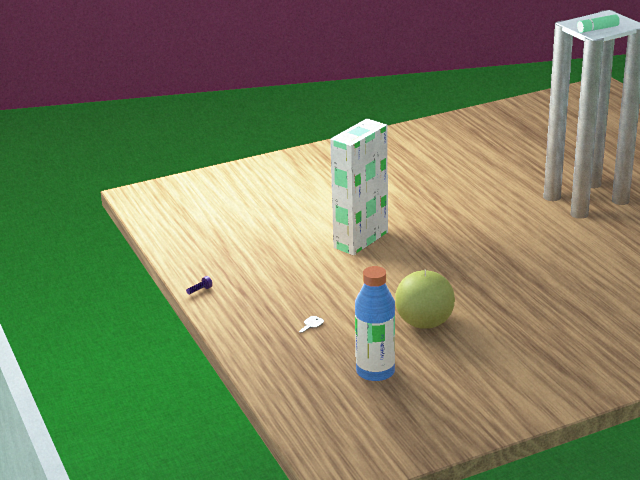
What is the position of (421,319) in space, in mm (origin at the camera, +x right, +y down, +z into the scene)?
(141, 110, 1722)

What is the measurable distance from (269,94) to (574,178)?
8.270 ft

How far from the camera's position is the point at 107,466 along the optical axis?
2.68m

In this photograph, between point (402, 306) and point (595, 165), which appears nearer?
point (402, 306)

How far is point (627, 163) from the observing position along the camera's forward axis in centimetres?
201.9

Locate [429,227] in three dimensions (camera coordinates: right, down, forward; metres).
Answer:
(0.178, -0.020, 2.012)

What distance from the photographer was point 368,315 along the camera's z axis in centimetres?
160.5

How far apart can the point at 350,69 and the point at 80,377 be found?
75.74 inches

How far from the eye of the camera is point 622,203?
2.06m

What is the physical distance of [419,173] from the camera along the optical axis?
85.81 inches

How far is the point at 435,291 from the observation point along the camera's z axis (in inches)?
67.58

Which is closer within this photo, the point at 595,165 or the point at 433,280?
the point at 433,280

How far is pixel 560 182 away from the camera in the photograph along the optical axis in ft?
6.77

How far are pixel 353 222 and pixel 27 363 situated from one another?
4.550 feet

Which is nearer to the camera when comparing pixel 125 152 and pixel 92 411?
pixel 92 411

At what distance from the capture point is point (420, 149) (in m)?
2.26

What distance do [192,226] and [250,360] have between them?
0.40 metres
